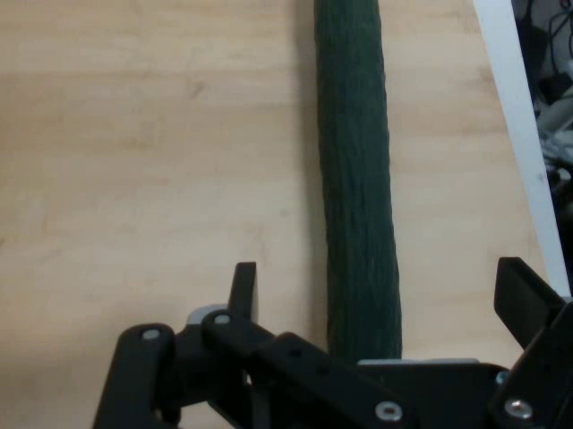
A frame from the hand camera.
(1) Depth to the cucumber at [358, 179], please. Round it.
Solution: ~11 inches
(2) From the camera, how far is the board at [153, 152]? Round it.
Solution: ~11 inches
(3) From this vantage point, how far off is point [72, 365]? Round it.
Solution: ~10 inches
